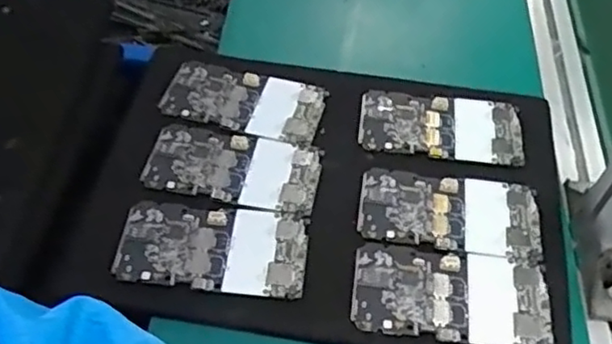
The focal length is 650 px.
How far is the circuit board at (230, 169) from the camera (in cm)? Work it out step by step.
Edge pixels: (150, 153), (318, 183)
Real size ≈ 13.2 cm
Size in pixels = √((318 − 150)² + (183 − 153)²) = 171 px
Distance = focal length × real size ÷ size in pixels = 650 × 13.2 ÷ 171 = 50.2 cm
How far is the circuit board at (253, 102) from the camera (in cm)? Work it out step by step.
Edge pixels: (168, 85), (320, 118)
Real size ≈ 13.0 cm
Size in pixels = √((320 − 168)² + (118 − 85)²) = 156 px
Distance = focal length × real size ÷ size in pixels = 650 × 13.0 ÷ 156 = 54.2 cm
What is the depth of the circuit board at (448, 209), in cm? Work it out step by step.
Edge pixels: (358, 203), (539, 224)
Real size ≈ 13.5 cm
Size in pixels = √((539 − 358)² + (224 − 203)²) = 182 px
Distance = focal length × real size ÷ size in pixels = 650 × 13.5 ÷ 182 = 48.2 cm
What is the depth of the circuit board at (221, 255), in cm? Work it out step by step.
Edge pixels: (119, 241), (306, 260)
Real size ≈ 13.3 cm
Size in pixels = √((306 − 119)² + (260 − 241)²) = 188 px
Distance = focal length × real size ÷ size in pixels = 650 × 13.3 ÷ 188 = 46.0 cm
